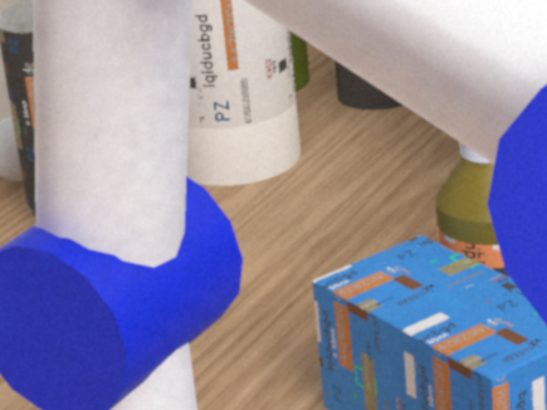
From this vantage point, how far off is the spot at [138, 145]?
62.5 centimetres from the camera.
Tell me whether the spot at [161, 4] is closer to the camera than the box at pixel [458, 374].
yep
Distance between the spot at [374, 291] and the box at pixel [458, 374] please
approx 7.9 centimetres
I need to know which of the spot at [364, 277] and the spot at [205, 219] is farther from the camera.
It would be the spot at [364, 277].
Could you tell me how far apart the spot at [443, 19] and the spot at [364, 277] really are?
Somewhere around 46.3 centimetres.
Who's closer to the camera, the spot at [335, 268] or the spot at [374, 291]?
The spot at [374, 291], I think.
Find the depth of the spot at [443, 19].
It's about 42.1 centimetres away.
